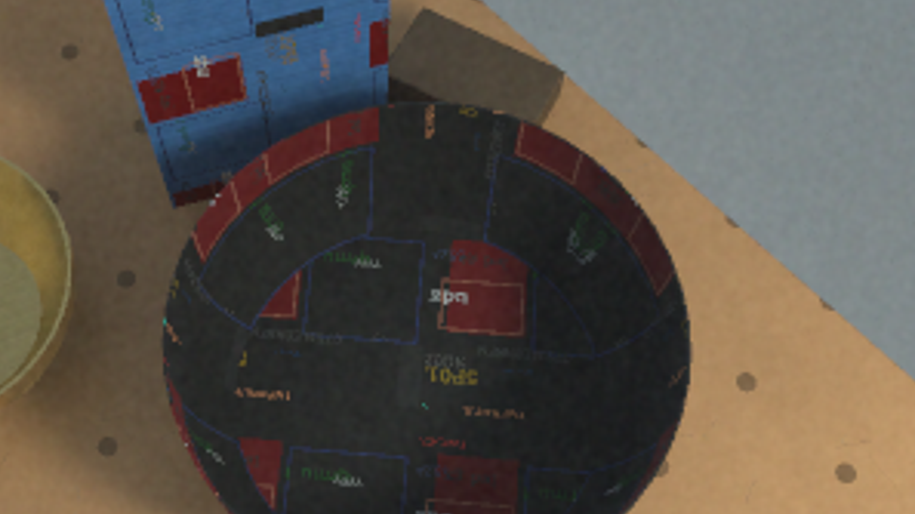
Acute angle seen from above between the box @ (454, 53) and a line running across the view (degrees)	27°
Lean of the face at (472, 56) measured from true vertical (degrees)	90°
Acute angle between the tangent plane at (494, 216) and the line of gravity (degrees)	23°
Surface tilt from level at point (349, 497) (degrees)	0°
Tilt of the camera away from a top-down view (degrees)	24°
